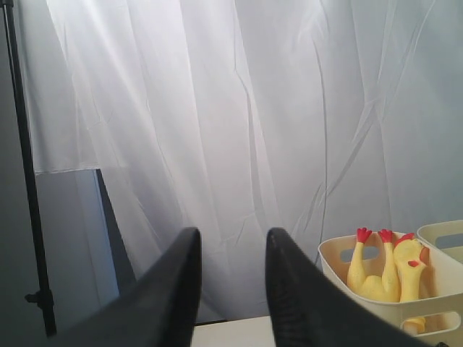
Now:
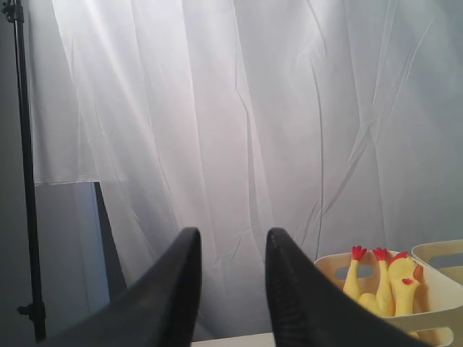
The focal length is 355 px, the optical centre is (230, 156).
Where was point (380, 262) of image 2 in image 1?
[386, 244]
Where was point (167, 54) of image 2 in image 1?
[163, 36]
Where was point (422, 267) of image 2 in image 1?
[428, 249]
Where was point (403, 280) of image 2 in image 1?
[409, 263]
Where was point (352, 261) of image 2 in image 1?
[357, 243]
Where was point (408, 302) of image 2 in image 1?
[414, 285]
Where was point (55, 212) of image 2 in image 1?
[58, 199]
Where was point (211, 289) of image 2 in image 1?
[216, 272]
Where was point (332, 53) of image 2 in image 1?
[335, 29]
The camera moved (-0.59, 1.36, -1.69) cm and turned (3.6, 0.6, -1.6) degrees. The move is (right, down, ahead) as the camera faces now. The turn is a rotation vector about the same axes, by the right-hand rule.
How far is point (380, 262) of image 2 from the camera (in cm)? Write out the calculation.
Match in image 1: (386, 244)
Lens distortion: small
With the camera's turn undone = (386, 244) rotated by (-3.6, -0.6, 1.6) degrees = (382, 272)
Shift in y = 272 − 262 = 10 px
Pixels from centre = 272 − 156 = 116 px
Depth = (focal length × move down − pixels from centre × move ahead) ÷ shift = (355 × 1.36 − 116 × (-1.69)) ÷ 10 = (482.8 − (-196.04)) ÷ 10 = 678.84 ÷ 10 = 67.9 cm
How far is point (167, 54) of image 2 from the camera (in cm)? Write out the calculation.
Match in image 1: (163, 36)
Lens distortion: small
With the camera's turn undone = (163, 36) rotated by (-3.6, -0.6, 1.6) degrees = (163, 58)
Shift in x = 163 − 167 = -4 px, too small to triangulate
Depth by eye ≈ 81.5 cm
